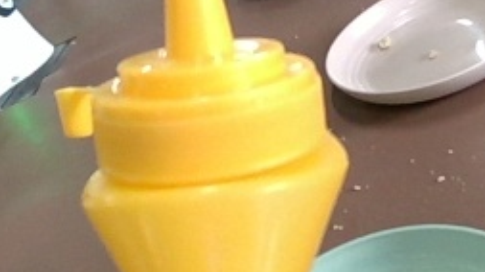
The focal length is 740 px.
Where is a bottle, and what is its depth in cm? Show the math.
Pixel: (211, 192)
Edges: (107, 246), (345, 154)
Apparent span = sqrt((345 - 107)^2 + (246 - 154)^2) = 255 px
Physical span: about 4.2 cm
Distance = focal length * physical span / apparent span = 740 * 4.2 / 255 = 12.2 cm
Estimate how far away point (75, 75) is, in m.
1.031
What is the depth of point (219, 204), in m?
0.112
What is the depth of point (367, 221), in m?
0.498
